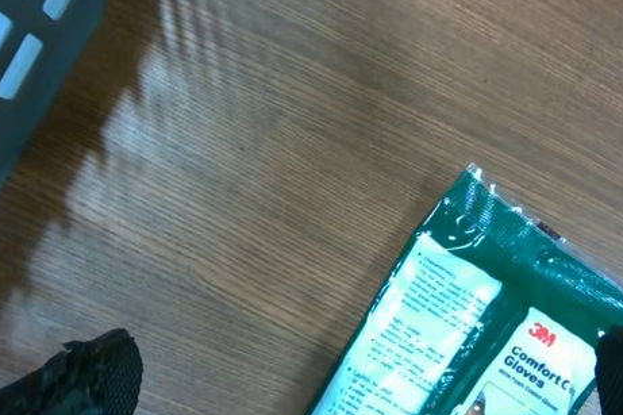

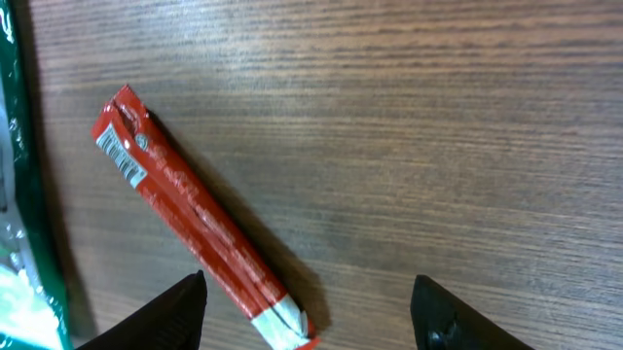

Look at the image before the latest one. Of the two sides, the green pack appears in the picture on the right.
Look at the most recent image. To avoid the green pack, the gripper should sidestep right.
